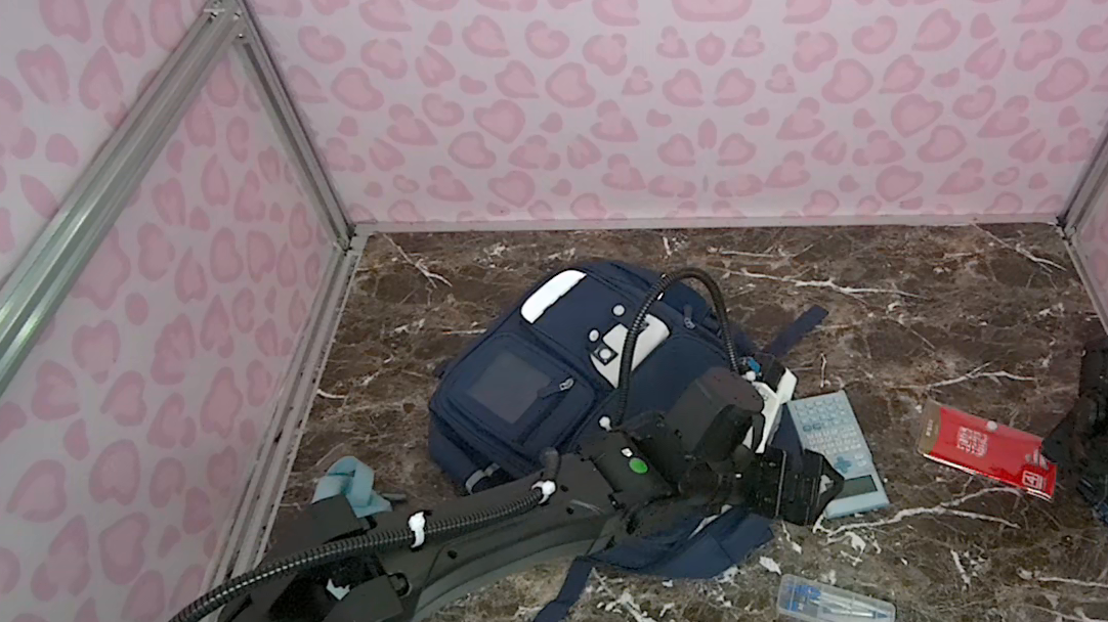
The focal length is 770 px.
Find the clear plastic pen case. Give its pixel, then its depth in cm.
(841, 610), 84.0 cm
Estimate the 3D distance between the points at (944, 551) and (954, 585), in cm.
3.9
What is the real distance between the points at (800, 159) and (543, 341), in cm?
48.9
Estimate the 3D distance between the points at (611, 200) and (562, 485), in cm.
73.4
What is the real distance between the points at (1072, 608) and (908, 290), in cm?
46.8
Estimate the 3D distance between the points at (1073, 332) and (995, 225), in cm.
22.8
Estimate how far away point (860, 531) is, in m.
0.908
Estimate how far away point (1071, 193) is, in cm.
122.5
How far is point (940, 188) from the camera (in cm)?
122.2
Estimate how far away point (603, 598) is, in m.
0.862
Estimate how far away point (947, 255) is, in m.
1.190
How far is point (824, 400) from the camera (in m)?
1.005
